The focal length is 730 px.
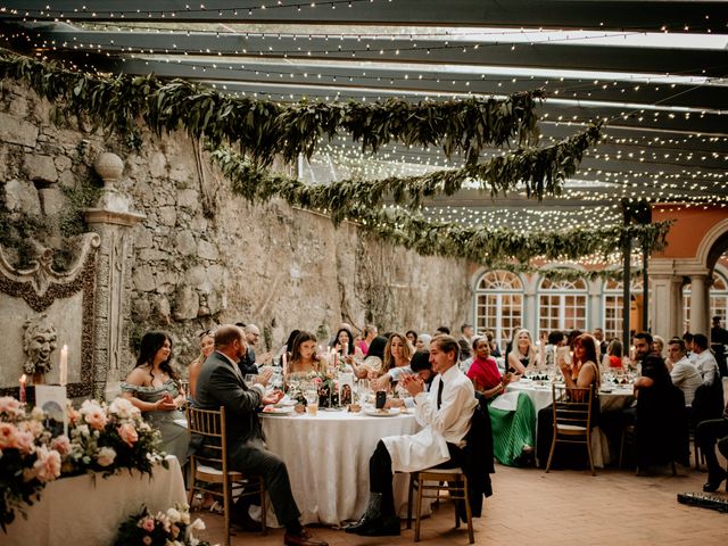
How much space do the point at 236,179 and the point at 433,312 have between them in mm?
11101

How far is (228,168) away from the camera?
8820mm

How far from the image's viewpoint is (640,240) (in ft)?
41.0

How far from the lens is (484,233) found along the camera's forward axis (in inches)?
484

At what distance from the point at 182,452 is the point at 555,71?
16.8 ft

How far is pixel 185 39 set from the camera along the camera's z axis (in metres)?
6.62

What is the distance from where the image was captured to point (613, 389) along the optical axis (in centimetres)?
788

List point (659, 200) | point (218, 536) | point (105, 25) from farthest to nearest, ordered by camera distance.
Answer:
1. point (659, 200)
2. point (105, 25)
3. point (218, 536)

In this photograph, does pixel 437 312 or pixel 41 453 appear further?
pixel 437 312

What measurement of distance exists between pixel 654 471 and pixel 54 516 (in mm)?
6082

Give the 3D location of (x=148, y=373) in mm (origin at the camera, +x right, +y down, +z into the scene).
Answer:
(-1479, 691, 4977)

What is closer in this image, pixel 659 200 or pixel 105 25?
pixel 105 25

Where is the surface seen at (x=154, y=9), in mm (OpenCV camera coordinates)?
(-1680, -2109, 5809)

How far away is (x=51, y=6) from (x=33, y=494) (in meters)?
4.65

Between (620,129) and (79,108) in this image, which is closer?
(79,108)

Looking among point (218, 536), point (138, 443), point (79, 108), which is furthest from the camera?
point (79, 108)

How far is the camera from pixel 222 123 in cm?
522

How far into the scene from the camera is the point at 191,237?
348 inches

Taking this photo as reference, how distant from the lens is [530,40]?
6410mm

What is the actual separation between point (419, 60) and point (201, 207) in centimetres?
383

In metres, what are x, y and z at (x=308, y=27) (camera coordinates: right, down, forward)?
(-0.60, -2.66, 7.86)

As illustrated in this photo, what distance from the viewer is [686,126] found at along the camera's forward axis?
325 inches

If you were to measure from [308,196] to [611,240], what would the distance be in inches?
238
